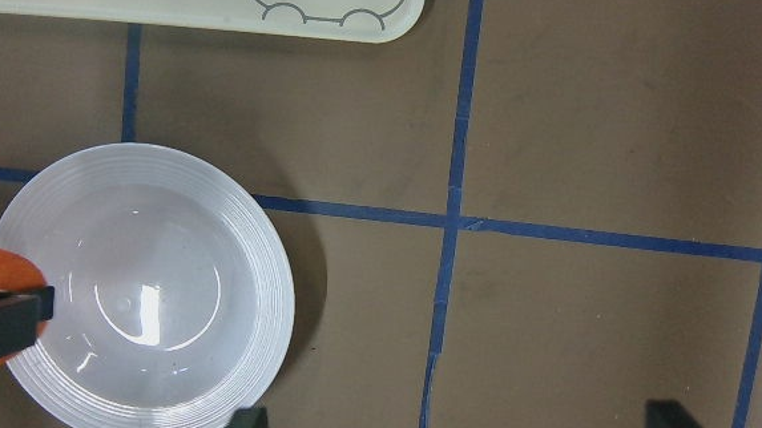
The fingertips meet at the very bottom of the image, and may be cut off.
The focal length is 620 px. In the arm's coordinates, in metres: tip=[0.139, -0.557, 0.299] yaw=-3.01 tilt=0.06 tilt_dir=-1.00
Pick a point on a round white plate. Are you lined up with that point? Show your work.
Round white plate: at (162, 261)
Going straight down, the gripper lands at: (434, 248)
Gap right in the image ~ -0.204 m
Gap up in the image ~ -0.005 m
Image right, in the arm's axes = (cos(yaw), sin(yaw)) = (cos(-3.01), sin(-3.01)) = (-0.991, -0.131)
Image up, in the arm's axes = (-sin(yaw), cos(yaw)) = (0.131, -0.991)
Move = gap right * image right + gap up * image up = -0.204 * (-0.991, -0.131) + (-0.005) * (0.131, -0.991) = (0.202, 0.032) m
New position = tip + move = (0.139, -0.557) + (0.202, 0.032) = (0.341, -0.525) m
Length of the move = sqrt(0.202**2 + 0.032**2) = 0.205 m
Lined up (within 0.02 m)? 0.205 >= 0.02, so no
